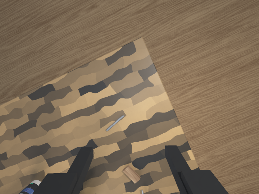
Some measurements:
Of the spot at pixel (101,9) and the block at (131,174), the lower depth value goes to the block at (131,174).
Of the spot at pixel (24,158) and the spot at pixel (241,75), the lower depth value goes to the spot at pixel (24,158).
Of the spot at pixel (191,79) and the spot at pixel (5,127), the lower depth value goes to the spot at pixel (5,127).
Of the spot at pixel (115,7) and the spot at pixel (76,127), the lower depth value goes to the spot at pixel (76,127).
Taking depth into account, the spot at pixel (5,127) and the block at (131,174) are 16.3 in apart.
